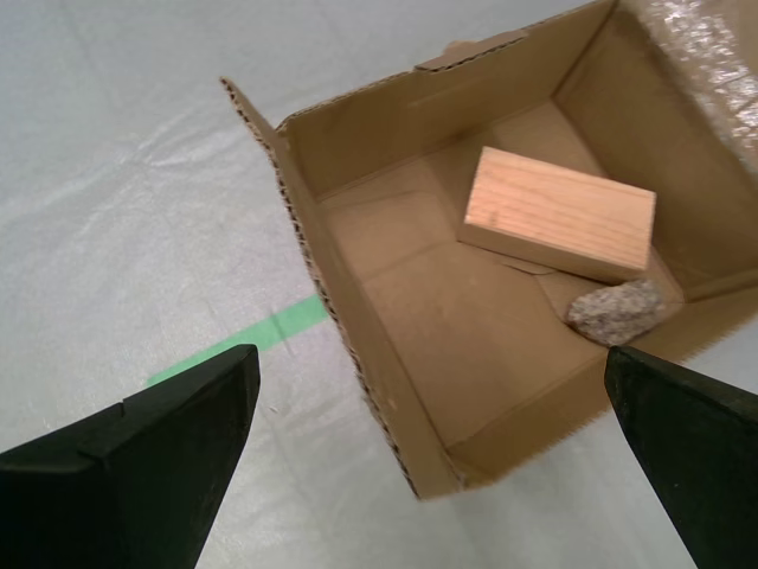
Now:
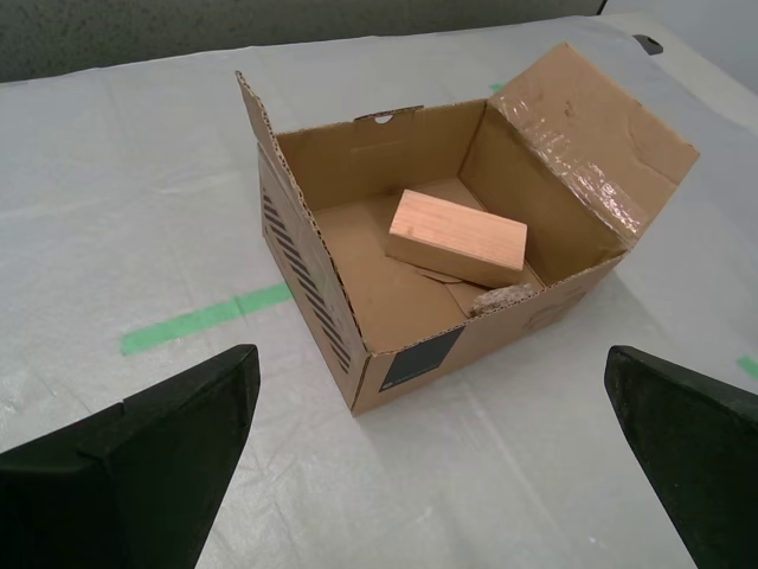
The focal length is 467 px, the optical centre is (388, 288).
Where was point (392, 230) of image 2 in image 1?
[469, 218]
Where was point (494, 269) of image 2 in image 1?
[606, 266]
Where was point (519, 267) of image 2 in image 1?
[642, 265]
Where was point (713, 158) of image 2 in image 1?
out of view
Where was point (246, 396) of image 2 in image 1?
on the gripper
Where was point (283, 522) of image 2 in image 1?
out of view
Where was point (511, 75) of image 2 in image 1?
out of view
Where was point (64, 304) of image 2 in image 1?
[73, 341]
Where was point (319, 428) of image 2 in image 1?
[386, 482]
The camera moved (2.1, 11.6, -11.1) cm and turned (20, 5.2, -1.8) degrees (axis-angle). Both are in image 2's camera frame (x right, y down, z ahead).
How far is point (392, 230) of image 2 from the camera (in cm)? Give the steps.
Same point in image 1: (469, 218)
Lens distortion: small
Without the rotation = (469, 218) rotated by (-20, -5.2, 1.8) degrees = (426, 385)
Disparity in y = 385 - 230 = 155 px
Pixels from centre = 385 - 288 = 97 px
Depth = (focal length · move down - pixels from centre · move ahead) / disparity = (467 · 11.6 - 97 · (-11.1)) / 155 = (5417.2 - (-1076.7)) / 155 = 6493.9 / 155 = 41.9 cm
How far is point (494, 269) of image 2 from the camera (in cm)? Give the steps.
Same point in image 1: (606, 266)
Lens distortion: small
Without the rotation = (606, 266) rotated by (-20, -5.2, 1.8) degrees = (563, 438)
Disparity in y = 438 - 269 = 169 px
Pixels from centre = 438 - 288 = 150 px
Depth = (focal length · move down - pixels from centre · move ahead) / disparity = (467 · 11.6 - 150 · (-11.1)) / 169 = (5417.2 - (-1665)) / 169 = 7082.2 / 169 = 41.9 cm
